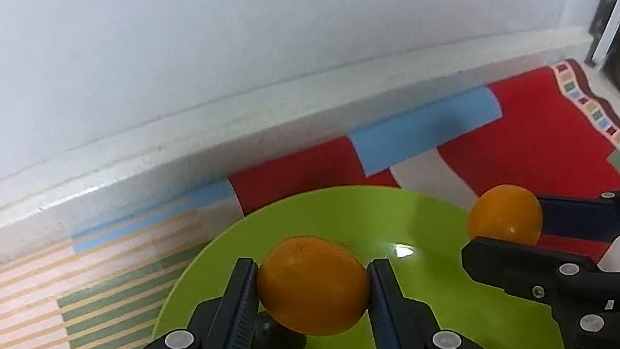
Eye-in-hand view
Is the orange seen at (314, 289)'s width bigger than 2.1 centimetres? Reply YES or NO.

YES

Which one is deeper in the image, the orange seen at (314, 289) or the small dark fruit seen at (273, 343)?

the small dark fruit

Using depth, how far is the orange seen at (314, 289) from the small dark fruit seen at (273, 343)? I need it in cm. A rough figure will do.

7 centimetres

